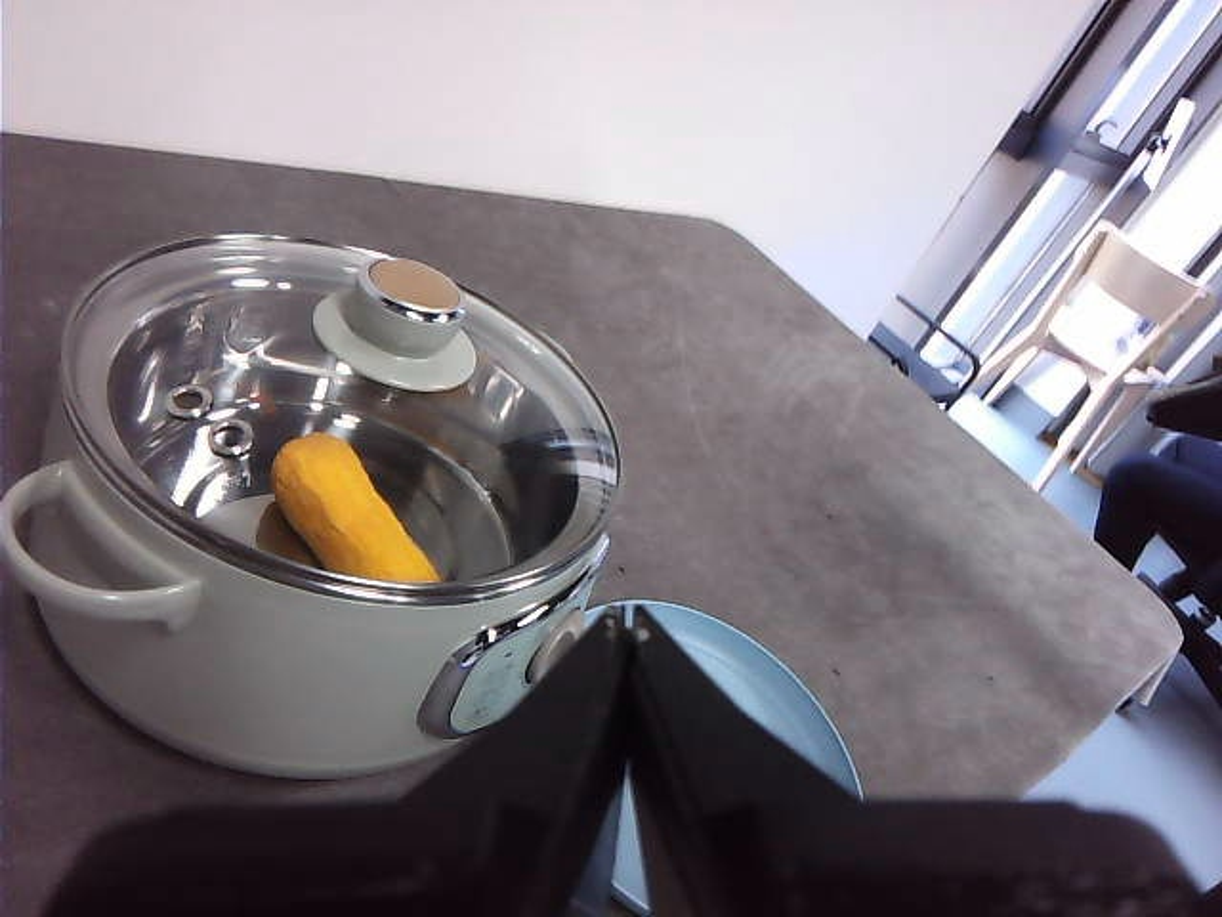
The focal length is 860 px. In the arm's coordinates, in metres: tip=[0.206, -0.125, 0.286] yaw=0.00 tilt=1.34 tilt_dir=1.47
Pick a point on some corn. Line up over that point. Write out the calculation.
Corn: at (348, 509)
Where the gripper would land: below the picture
Offset right in the picture ≈ -0.060 m
Offset up in the picture ≈ 0.215 m
Picture right, in the arm's axes = (cos(yaw), sin(yaw)) = (cos(0.00), sin(0.00)) = (1.000, 0.000)
Picture up, in the arm's axes = (-sin(yaw), cos(yaw)) = (0.000, 1.000)
Move = offset right * picture right + offset up * picture up = -0.060 * (1.000, 0.000) + 0.215 * (0.000, 1.000) = (-0.060, 0.215) m
New position = tip + move = (0.206, -0.125) + (-0.060, 0.215) = (0.146, 0.090) m
Distance to move = sqrt((-0.060)^2 + 0.215^2) = 0.223 m
Lined up before the move (within 0.02 m)? 0.223 >= 0.02, so no
